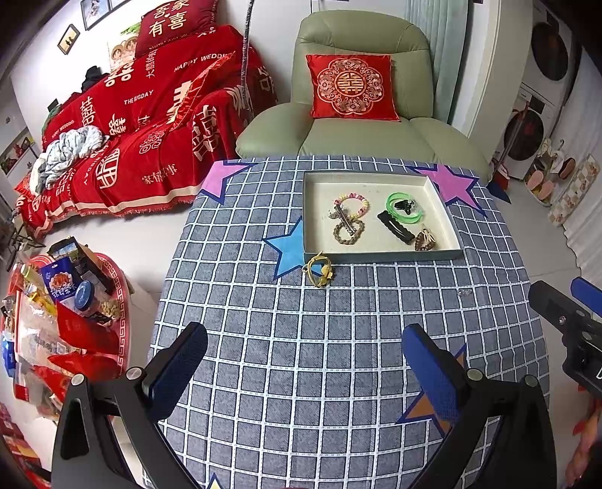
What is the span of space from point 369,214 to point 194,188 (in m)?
0.953

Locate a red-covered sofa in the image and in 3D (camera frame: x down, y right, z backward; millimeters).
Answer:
(142, 134), at (-561, -790, -871)

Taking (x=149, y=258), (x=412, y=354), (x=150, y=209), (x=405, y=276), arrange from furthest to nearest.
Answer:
(x=150, y=209) → (x=149, y=258) → (x=405, y=276) → (x=412, y=354)

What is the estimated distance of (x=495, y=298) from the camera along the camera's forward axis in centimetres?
18.0

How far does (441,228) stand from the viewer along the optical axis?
24.1 centimetres

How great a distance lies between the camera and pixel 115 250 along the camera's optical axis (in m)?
1.060

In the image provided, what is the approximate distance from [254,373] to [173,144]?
99.6 centimetres

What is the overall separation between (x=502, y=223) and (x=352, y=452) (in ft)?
1.109

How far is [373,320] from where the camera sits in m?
0.188

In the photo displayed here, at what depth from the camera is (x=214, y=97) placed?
69.1 cm

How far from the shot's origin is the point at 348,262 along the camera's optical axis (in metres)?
0.227

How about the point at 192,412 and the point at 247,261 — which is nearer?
the point at 192,412

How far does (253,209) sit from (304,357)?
0.189 m

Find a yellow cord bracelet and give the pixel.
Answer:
[317, 269]

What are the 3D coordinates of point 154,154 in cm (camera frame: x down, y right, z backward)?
(-41.4, -66.1, -84.4)

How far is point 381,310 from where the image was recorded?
0.632 feet

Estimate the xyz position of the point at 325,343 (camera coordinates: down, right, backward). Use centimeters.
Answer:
(8.2, 2.0, -18.0)

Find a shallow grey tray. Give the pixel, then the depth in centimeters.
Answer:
[384, 258], 22.2 centimeters

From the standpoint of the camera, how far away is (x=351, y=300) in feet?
0.661

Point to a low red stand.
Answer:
[121,282]

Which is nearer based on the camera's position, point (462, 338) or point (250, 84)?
point (462, 338)
